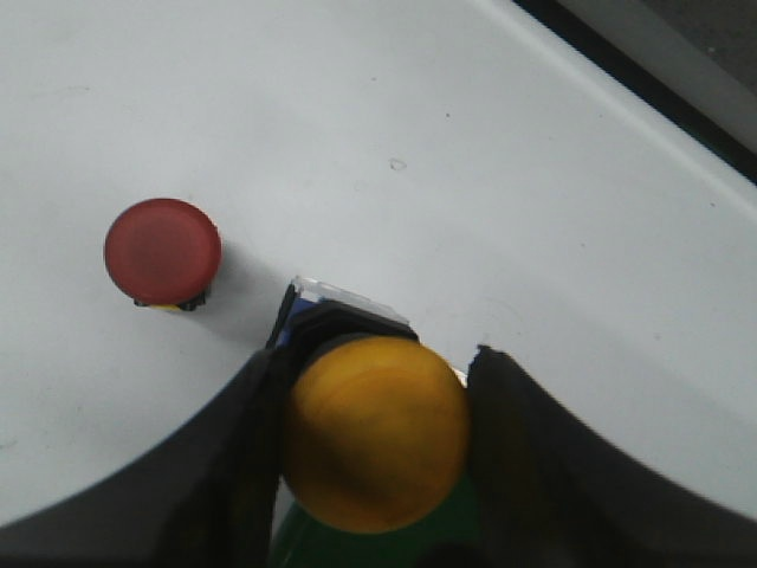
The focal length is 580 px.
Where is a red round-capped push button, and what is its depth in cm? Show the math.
Location: (161, 251)
Edge pixels: (157, 306), (168, 199)
Span in pixels = √((168 − 157)² + (306 − 199)²) = 108 px
Real span ≈ 3.8 cm
Depth = focal length × real span ÷ span in pixels = 580 × 3.8 ÷ 108 = 20.4 cm
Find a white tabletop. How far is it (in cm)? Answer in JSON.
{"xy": [497, 178], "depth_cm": 32.0}
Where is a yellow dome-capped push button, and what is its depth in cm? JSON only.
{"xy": [376, 447], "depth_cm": 11.2}
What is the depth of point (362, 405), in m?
0.113
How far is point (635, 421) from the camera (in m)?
0.329
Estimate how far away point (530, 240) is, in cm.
32.1
